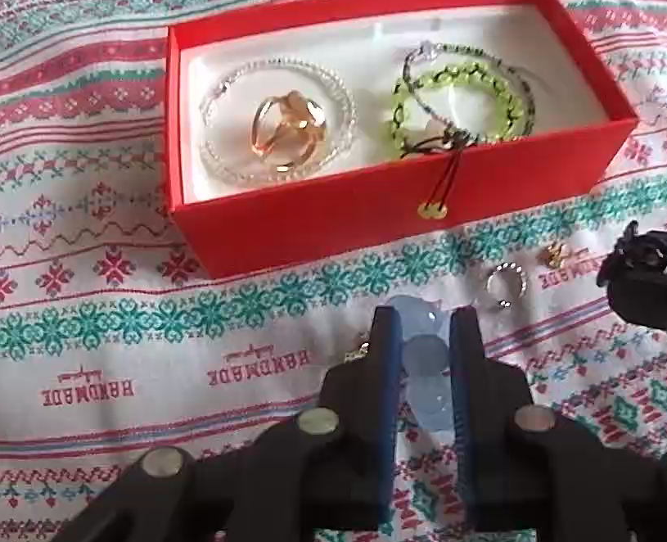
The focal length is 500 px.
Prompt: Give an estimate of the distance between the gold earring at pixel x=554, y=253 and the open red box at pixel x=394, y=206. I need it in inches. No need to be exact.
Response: About 3 in.

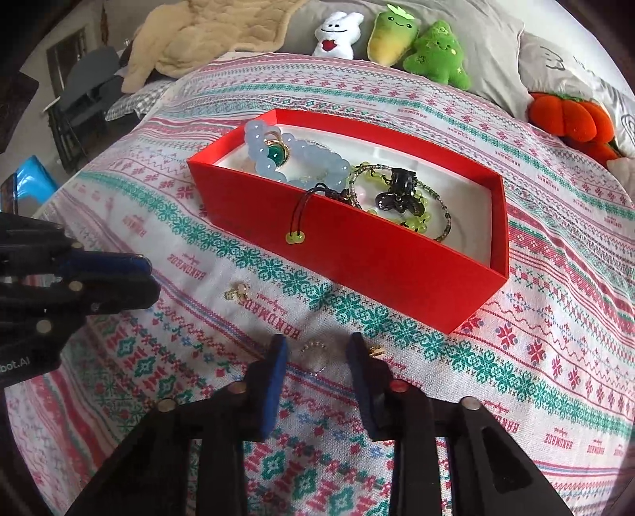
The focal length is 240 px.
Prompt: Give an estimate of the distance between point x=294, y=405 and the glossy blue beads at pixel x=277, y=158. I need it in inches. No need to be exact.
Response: About 5 in.

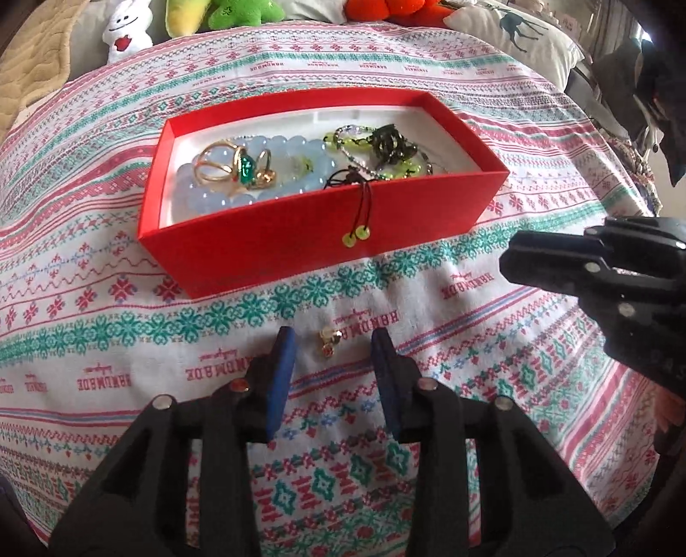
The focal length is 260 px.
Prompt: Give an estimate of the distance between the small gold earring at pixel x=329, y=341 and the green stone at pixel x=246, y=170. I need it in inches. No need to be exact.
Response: About 3 in.

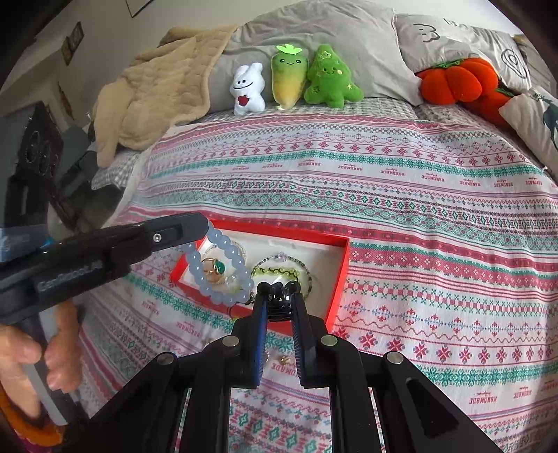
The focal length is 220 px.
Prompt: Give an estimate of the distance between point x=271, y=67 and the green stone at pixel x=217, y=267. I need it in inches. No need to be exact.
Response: About 24 in.

